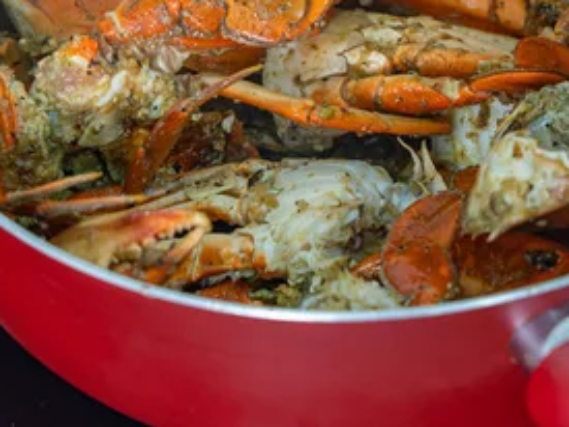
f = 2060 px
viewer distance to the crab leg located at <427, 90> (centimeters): 64
